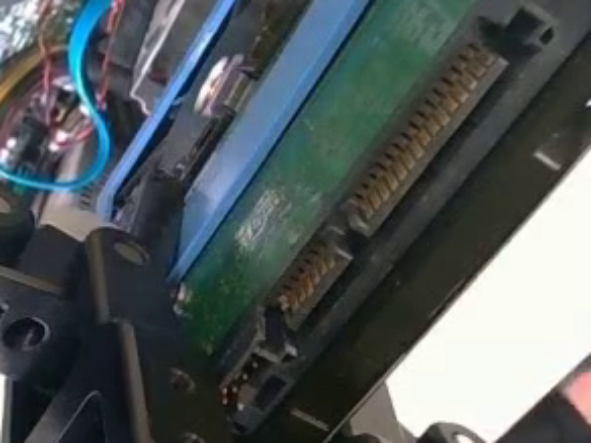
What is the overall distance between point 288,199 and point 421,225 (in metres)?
0.02

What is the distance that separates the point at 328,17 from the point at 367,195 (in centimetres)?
3.6

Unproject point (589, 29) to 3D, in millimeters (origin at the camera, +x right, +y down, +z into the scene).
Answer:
(31, -20, 90)

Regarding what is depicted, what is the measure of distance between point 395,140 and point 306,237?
0.02m

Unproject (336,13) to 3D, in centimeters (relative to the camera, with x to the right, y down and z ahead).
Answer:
(0.6, -3.1, 12.4)

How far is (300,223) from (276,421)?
0.03 metres

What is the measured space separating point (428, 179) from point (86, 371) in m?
0.05

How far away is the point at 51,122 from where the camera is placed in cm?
37.0

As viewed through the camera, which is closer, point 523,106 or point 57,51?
point 523,106

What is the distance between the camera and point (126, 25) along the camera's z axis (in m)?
0.31

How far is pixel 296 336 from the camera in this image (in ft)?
0.35

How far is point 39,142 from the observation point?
38.0cm

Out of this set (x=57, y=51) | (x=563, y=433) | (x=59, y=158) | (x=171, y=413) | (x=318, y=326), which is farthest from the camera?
(x=563, y=433)

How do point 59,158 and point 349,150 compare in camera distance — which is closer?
point 349,150

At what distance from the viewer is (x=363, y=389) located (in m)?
0.11

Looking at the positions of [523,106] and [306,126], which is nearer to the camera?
[523,106]

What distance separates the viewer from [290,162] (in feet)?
0.40

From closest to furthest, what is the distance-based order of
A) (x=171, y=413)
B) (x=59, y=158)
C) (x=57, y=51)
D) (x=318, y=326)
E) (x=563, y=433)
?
(x=171, y=413), (x=318, y=326), (x=57, y=51), (x=59, y=158), (x=563, y=433)

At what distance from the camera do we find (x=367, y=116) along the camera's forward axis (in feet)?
0.35

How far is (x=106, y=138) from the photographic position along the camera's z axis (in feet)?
1.02

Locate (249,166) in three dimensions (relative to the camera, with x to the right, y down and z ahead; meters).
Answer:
(-0.008, -0.009, 0.130)

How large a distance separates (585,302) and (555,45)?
46.5 centimetres

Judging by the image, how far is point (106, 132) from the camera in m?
0.31
